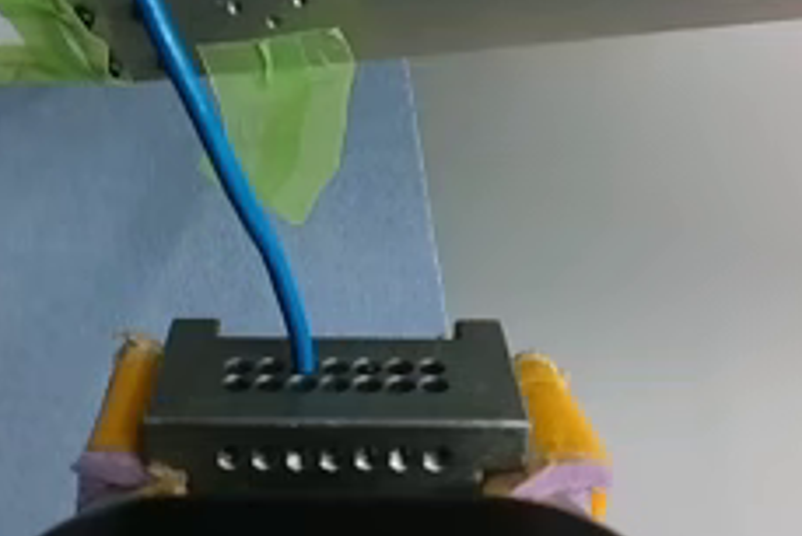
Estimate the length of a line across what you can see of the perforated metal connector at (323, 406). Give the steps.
Real size ≈ 3.9 cm
Opposite edges: (152, 406), (520, 406)
Apparent size = 520 − 152 = 368 px
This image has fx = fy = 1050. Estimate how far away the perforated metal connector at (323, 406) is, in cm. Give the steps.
Distance = focal length × real size / apparent size = 1050 × 3.9 / 368 = 11.1 cm
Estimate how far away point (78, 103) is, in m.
0.636
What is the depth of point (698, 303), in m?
0.685
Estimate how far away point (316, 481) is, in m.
0.111
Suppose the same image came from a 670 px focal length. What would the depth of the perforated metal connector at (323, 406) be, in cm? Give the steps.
Distance = focal length × real size / apparent size = 670 × 3.9 / 368 = 7.1 cm
